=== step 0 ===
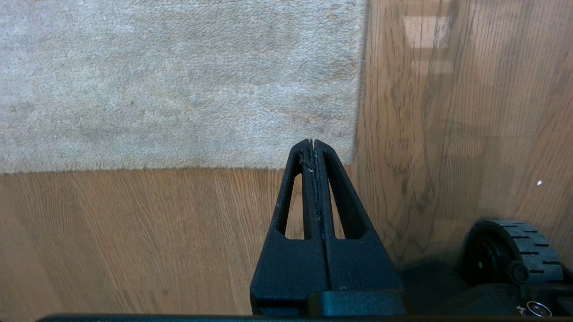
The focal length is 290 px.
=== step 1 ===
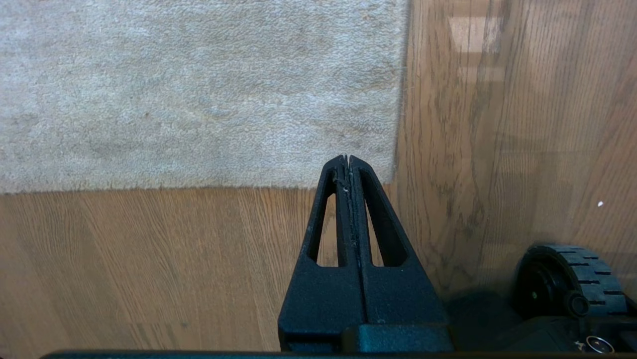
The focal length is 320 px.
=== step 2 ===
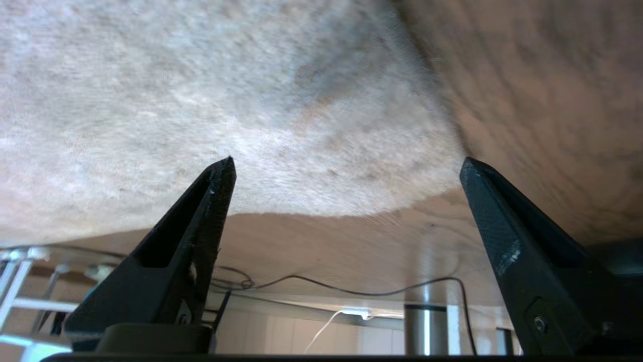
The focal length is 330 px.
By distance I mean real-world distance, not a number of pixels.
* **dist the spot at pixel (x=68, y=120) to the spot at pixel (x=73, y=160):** 8.7 cm
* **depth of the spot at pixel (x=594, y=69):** 16.0 cm
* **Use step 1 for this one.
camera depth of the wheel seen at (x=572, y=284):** 41.6 cm
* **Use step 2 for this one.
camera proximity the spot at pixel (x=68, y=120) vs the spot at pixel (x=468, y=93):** the spot at pixel (x=468, y=93)
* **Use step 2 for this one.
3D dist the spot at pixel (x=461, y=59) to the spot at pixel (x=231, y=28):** 11.2 cm
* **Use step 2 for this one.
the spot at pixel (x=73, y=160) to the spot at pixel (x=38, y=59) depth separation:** 12.6 cm
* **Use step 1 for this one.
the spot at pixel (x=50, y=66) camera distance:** 42.1 cm
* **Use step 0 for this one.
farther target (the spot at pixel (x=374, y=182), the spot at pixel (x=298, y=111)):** the spot at pixel (x=374, y=182)
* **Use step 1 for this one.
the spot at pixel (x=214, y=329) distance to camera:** 62.1 cm
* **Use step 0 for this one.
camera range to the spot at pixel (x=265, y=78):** 41.5 cm
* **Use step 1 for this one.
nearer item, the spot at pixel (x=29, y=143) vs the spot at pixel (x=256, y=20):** the spot at pixel (x=256, y=20)
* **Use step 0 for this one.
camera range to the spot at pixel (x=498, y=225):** 44.8 cm
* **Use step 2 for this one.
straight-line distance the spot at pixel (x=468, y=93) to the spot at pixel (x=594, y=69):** 5.8 cm
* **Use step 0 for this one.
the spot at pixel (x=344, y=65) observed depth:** 40.2 cm
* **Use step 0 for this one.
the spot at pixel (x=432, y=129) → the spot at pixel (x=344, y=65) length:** 17.4 cm
